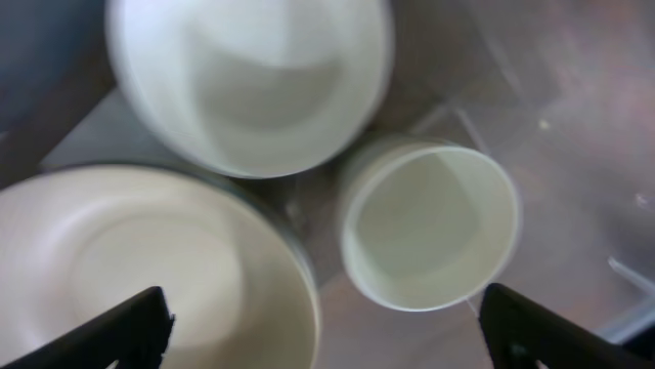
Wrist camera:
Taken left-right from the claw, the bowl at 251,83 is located 4.5 centimeters to the left.
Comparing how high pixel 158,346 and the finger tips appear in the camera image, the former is lower.
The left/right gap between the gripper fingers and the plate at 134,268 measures 12.7 centimeters to the left.
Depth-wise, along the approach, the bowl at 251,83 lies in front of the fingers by 12.8 centimeters.
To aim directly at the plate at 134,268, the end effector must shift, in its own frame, down.
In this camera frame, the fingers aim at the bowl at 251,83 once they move up.
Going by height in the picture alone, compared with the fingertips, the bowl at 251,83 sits higher.
